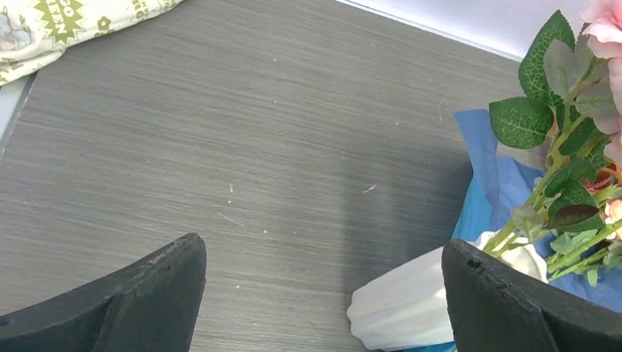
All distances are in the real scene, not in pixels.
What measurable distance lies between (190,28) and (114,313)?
23.18 inches

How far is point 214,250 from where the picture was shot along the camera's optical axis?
495mm

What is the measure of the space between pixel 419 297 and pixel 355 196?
0.234 m

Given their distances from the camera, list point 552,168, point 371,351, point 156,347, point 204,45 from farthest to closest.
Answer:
1. point 204,45
2. point 371,351
3. point 552,168
4. point 156,347

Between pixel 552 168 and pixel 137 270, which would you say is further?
pixel 552 168

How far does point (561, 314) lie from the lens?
7.5 cm

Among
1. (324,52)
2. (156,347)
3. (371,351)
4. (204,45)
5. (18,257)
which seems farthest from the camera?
(324,52)

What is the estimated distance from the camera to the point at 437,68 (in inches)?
28.58

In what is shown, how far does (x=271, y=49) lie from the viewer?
2.102ft

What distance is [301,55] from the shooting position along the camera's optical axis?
0.653m

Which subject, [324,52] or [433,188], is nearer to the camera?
[433,188]

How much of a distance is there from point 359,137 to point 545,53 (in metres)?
0.395

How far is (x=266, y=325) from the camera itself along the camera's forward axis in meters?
0.477

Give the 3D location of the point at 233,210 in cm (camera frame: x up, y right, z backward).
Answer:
(-4.2, -9.1, -52.1)

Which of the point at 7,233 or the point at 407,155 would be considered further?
the point at 407,155

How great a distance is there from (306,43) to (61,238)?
1.383ft

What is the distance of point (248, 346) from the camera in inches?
18.23

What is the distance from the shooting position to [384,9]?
0.744 meters

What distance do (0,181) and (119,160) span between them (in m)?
0.116

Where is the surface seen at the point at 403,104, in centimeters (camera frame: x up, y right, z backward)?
(11.1, 14.4, -67.1)

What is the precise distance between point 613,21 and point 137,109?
19.68 inches

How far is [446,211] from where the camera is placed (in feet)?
2.002

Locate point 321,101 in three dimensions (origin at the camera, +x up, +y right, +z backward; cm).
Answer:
(10.7, 1.5, -62.7)
